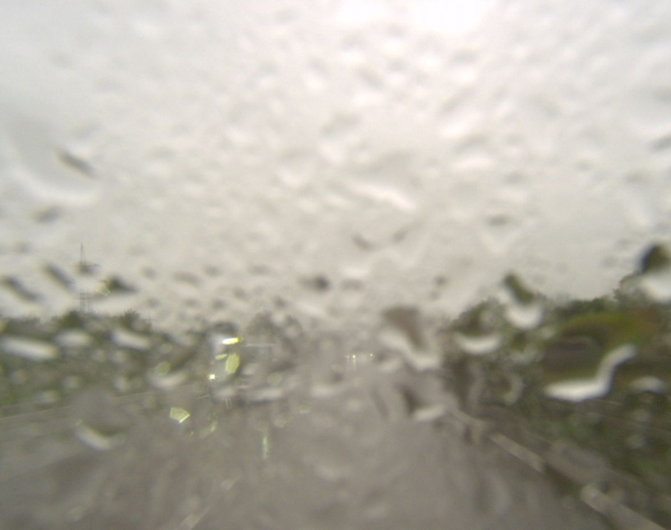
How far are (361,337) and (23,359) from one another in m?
25.2

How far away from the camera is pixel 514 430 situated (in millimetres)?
8963

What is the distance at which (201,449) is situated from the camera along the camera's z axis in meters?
8.62

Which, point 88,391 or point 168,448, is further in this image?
point 88,391

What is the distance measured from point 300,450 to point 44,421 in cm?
945

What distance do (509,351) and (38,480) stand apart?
9.42 m

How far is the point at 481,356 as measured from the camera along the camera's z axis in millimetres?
12719

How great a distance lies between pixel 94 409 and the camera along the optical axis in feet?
56.3

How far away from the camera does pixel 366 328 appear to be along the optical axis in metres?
12.3

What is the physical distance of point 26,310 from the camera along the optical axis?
3027 inches

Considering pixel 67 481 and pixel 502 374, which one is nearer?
pixel 67 481

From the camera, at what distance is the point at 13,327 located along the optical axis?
7686 centimetres

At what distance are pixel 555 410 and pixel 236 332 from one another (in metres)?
71.0

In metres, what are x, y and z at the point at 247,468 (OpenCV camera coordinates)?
(-1.28, 2.97, 7.04)

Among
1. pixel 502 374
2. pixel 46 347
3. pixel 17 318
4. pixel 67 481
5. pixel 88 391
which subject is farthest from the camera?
pixel 17 318

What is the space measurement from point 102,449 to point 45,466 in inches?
43.9

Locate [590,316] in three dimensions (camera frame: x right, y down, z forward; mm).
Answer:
(33375, 7171, 65621)

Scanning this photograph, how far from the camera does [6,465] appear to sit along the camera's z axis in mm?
7790

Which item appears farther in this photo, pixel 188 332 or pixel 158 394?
pixel 188 332

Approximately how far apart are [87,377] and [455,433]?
93.7 ft

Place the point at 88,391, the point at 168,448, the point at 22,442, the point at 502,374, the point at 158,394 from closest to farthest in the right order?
the point at 168,448
the point at 22,442
the point at 502,374
the point at 158,394
the point at 88,391

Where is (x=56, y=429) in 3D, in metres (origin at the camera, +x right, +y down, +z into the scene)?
(-6.72, 4.04, 12.04)

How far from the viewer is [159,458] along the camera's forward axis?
798cm
